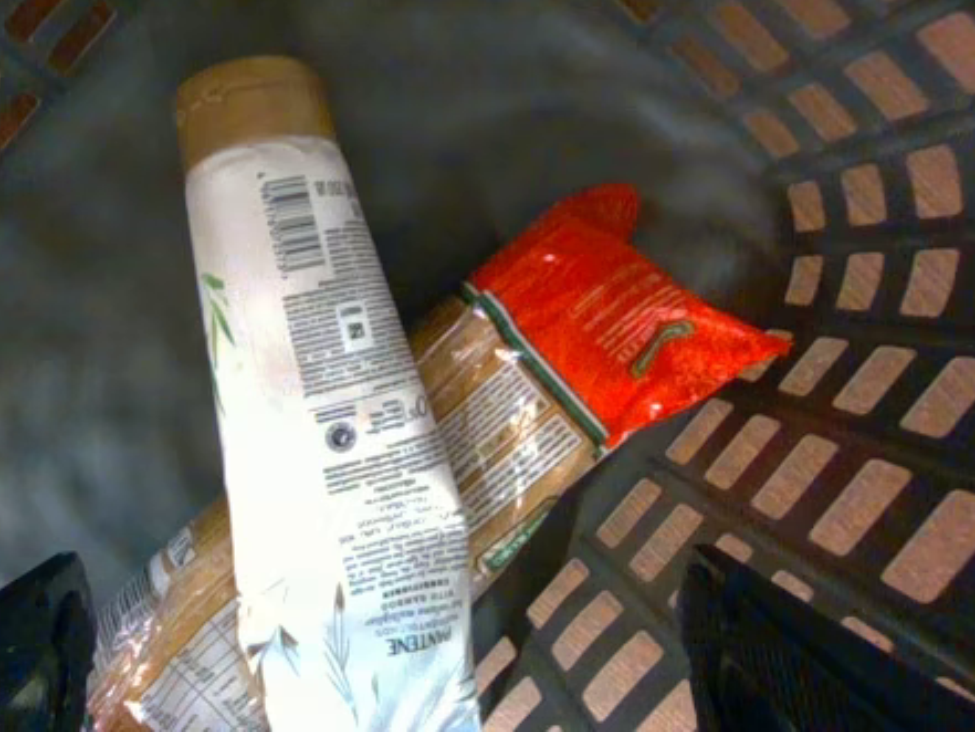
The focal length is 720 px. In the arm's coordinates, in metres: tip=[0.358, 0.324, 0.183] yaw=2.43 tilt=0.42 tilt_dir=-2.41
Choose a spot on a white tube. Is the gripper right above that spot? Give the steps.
White tube: pixel (312, 381)
Spot straight below the gripper: (365, 442)
Gap right in the picture ≈ -0.015 m
Gap up in the picture ≈ 0.017 m
Picture right, in the arm's axes = (cos(yaw), sin(yaw)) = (cos(2.43), sin(2.43)) = (-0.757, 0.653)
Picture up, in the arm's axes = (-sin(yaw), cos(yaw)) = (-0.653, -0.757)
Move = gap right · picture right + gap up · picture up = -0.015 · (-0.757, 0.653) + 0.017 · (-0.653, -0.757) = (0.000, -0.023) m
Goal = tip + move = (0.358, 0.324) + (0.000, -0.023) = (0.358, 0.301) m
Length of the move = √(0.000² + (-0.023)²) = 0.023 m
Lined up (within 0.02 m)? 0.023 ≥ 0.02, so no
